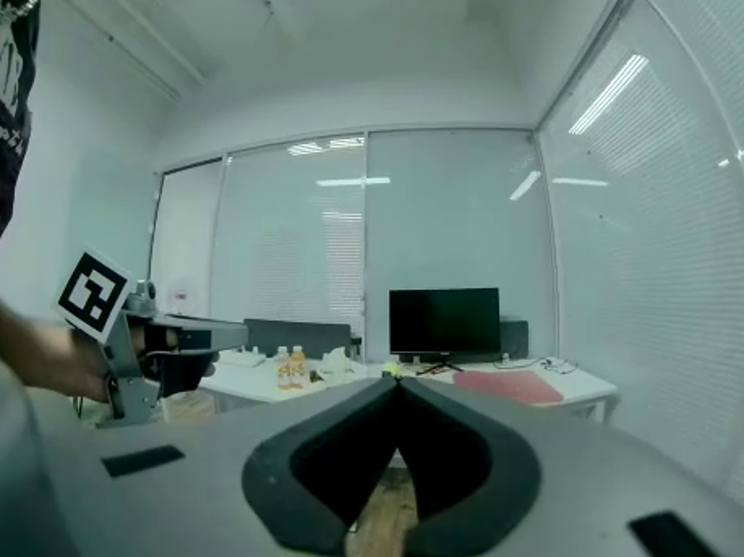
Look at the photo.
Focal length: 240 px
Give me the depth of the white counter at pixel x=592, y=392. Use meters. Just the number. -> 0.811
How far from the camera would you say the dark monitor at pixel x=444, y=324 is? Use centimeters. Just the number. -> 131.9
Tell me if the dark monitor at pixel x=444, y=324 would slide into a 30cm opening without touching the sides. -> no
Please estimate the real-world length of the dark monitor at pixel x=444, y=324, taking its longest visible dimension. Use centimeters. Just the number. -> 61.9
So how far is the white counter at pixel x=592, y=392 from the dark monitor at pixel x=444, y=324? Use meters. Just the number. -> 0.796
